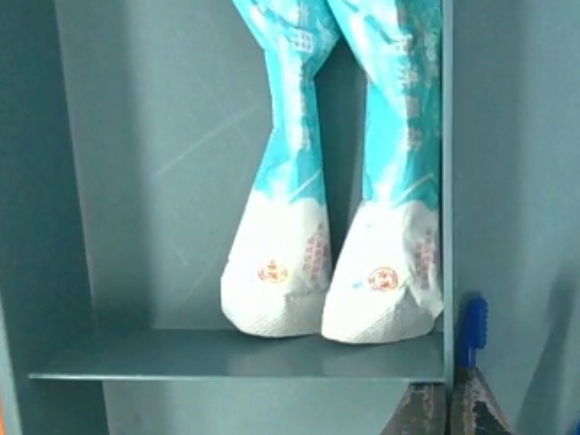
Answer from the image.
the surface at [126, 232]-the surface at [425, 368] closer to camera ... The surface at [425, 368]
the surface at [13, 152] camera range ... 5.6 inches
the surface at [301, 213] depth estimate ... 5.5 inches
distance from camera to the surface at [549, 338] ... 5.7 inches
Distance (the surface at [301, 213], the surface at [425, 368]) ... 1.4 inches
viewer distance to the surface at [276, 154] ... 5.5 inches
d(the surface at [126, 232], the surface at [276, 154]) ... 1.4 inches
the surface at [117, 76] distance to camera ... 5.9 inches
